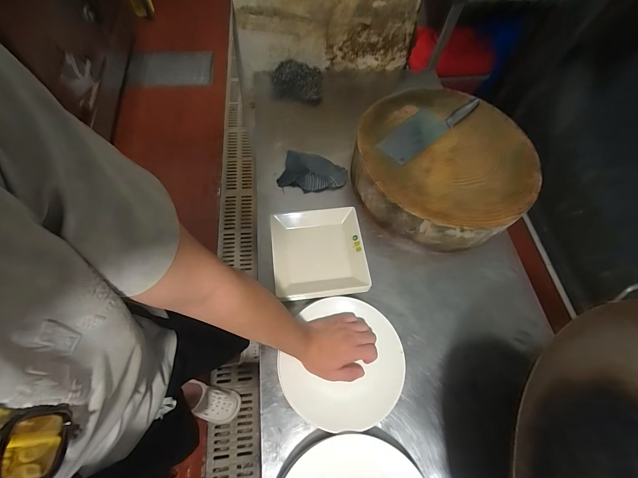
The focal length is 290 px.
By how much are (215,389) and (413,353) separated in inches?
39.95

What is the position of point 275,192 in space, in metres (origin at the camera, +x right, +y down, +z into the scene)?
(-0.109, -0.118, 0.737)

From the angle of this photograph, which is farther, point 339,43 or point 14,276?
point 339,43

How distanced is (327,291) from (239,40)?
2.610 ft

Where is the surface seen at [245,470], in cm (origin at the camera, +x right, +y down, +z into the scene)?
(-28.9, 90.7, 114.1)

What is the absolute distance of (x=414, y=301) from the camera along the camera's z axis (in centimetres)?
61.2

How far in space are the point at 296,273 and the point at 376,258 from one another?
0.189 meters

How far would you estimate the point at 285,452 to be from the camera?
0.487 metres

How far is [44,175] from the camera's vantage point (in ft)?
0.540

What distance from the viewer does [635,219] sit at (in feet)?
4.166

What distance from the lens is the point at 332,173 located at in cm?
72.5

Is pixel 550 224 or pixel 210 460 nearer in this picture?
pixel 210 460

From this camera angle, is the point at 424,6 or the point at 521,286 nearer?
the point at 521,286

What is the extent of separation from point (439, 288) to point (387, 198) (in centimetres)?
22.6

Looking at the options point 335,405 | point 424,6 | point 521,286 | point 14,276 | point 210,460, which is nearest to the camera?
point 14,276

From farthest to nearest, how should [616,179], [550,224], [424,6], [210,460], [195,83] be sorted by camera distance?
[195,83] > [424,6] > [550,224] > [616,179] > [210,460]

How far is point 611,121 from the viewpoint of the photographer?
1387mm

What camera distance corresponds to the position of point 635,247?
4.112 feet

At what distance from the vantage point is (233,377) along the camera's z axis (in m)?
1.288

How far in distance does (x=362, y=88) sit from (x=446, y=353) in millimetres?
834

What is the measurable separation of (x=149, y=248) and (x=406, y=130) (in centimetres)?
62.0

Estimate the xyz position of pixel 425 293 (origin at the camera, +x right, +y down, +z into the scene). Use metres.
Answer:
(0.228, 0.117, 0.622)

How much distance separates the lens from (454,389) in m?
0.542
